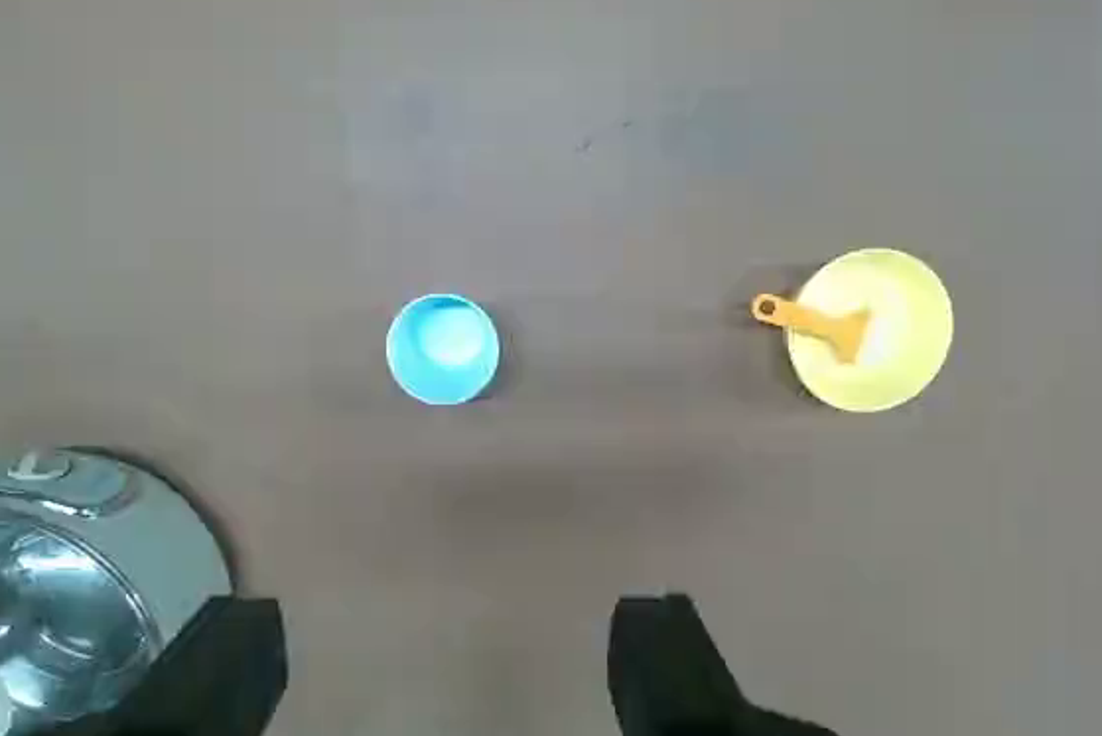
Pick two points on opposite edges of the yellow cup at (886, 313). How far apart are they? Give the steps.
Actual size: about 12.0 cm
Endpoints: (810, 390), (931, 269)
Apparent size = sqrt((931 - 810)^2 + (390 - 269)^2) = 171 px
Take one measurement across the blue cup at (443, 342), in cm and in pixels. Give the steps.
Actual size: about 8.1 cm
Endpoints: (443, 294), (443, 403)
Apparent size = 403 - 294 = 109 px
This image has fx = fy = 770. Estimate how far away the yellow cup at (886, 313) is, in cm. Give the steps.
Depth = focal length * actual size / apparent size = 770 * 12.0 / 171 = 54.0 cm
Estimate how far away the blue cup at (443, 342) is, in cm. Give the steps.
Depth = focal length * actual size / apparent size = 770 * 8.1 / 109 = 57.2 cm
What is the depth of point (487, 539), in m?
0.631
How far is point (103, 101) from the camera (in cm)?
57.0
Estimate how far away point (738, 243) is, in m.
0.581
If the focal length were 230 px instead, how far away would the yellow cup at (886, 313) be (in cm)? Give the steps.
Depth = focal length * actual size / apparent size = 230 * 12.0 / 171 = 16.1 cm
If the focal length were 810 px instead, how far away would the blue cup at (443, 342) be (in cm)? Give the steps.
Depth = focal length * actual size / apparent size = 810 * 8.1 / 109 = 60.2 cm
